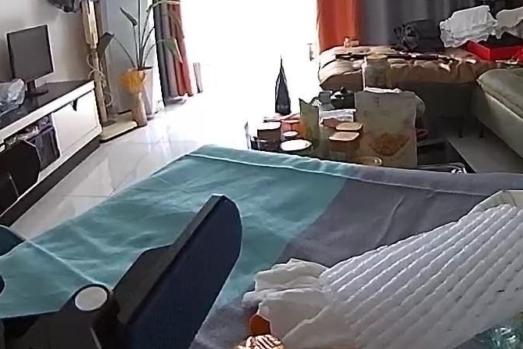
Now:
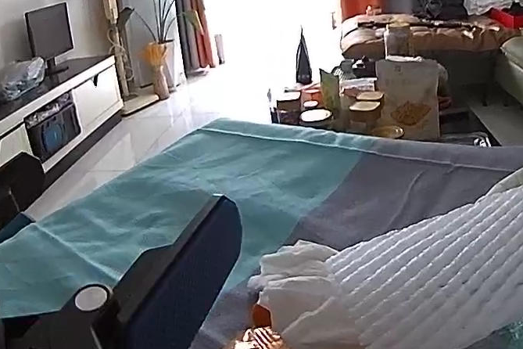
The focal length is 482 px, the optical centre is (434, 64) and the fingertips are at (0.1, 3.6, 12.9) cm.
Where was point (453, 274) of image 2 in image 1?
[439, 283]
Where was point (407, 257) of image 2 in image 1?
[397, 268]
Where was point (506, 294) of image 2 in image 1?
[488, 300]
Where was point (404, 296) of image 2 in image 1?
[396, 302]
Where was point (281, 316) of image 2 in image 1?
[280, 325]
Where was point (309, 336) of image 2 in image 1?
[307, 341]
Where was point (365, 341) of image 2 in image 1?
[361, 343]
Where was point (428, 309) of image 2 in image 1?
[418, 313]
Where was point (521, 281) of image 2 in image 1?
[501, 289]
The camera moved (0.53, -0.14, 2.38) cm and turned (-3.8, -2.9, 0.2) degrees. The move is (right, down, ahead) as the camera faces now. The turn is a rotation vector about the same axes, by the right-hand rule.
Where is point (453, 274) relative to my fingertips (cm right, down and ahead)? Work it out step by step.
In image 1: (439, 283)
Lens distortion: too large to triangulate
Depth ≈ 19.5 cm
Right of the camera ≈ 0.8 cm
Down from the camera ≈ 9.1 cm
Offset = (right, down, depth) − fingertips = (0.8, 9.1, 19.5) − (0.1, 3.6, 12.9) = (0.7, 5.5, 6.6) cm
Between the fingers? no
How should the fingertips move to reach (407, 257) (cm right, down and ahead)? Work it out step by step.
In image 1: (397, 268)
Lens distortion: too large to triangulate
Depth ≈ 20.7 cm
Right of the camera ≈ -1.2 cm
Down from the camera ≈ 8.8 cm
Offset = (right, down, depth) − fingertips = (-1.2, 8.8, 20.7) − (0.1, 3.6, 12.9) = (-1.3, 5.2, 7.8) cm
Between the fingers? no
